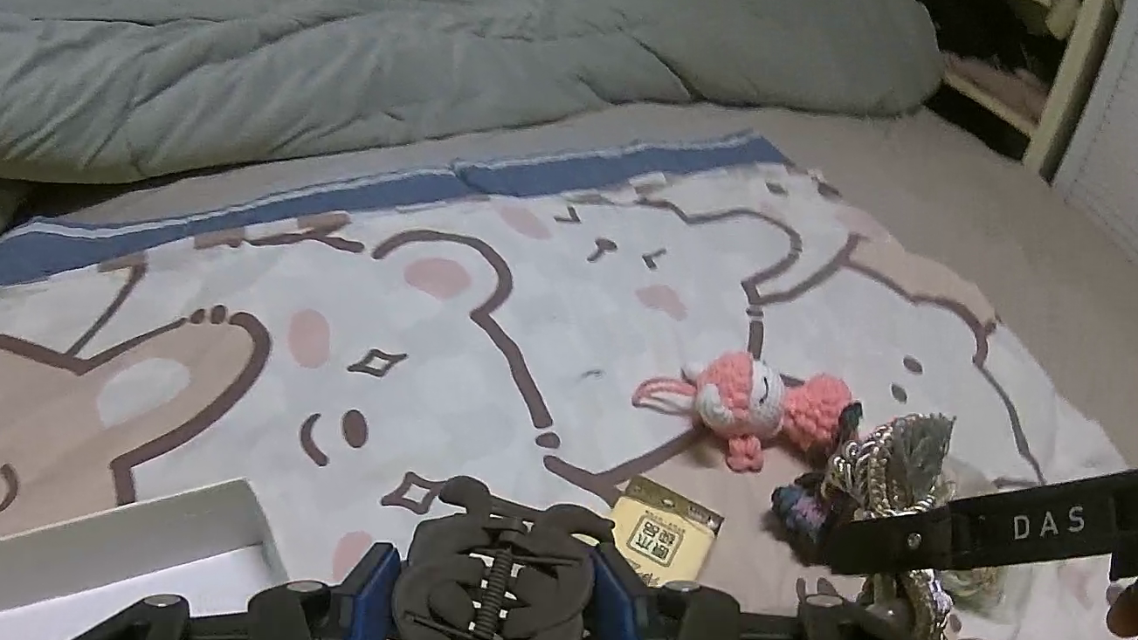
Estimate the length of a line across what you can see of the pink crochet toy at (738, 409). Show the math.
Actual size ≈ 6.1 cm
Edges: (725, 456), (753, 358)
Size in the image = √((753 - 725)² + (456 - 358)²) = 102 px
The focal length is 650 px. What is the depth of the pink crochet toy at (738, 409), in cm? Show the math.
Depth = focal length · actual size / size in the image = 650 · 6.1 / 102 = 38.9 cm
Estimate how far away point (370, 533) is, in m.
0.32
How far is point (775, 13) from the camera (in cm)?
86.6
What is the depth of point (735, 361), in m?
0.37
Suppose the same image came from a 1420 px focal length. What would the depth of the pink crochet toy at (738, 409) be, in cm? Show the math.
Depth = focal length · actual size / size in the image = 1420 · 6.1 / 102 = 84.9 cm
